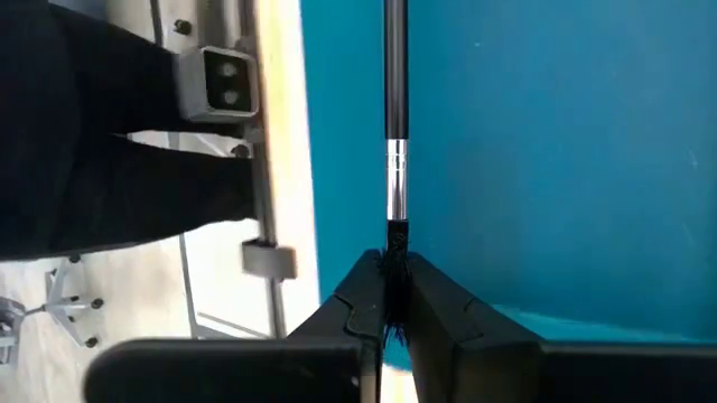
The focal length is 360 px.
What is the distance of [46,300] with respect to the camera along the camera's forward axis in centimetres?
272.8

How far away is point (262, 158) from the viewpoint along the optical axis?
28.8 cm

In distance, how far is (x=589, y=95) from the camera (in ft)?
0.549

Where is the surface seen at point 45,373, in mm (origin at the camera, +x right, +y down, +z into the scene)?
(-2628, 1426, 3031)

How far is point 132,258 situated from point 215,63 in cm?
221.0

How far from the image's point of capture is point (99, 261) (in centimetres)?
231.9

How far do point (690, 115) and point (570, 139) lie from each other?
0.044m

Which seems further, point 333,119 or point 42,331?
point 42,331

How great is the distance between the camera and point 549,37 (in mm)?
173

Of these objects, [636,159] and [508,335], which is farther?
[636,159]

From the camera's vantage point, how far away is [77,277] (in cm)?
253.1

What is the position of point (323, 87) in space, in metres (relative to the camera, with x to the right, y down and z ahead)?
(-0.019, -0.063, 0.197)

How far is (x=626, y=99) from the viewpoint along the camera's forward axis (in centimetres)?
16.0

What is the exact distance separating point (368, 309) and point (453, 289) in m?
0.020

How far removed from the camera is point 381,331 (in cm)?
6.5

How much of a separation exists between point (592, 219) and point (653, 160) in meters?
0.036

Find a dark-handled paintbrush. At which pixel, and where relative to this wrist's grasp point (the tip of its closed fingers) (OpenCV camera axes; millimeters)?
[394,123], offset (-1, -39, -17)

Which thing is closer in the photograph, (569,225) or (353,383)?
(353,383)
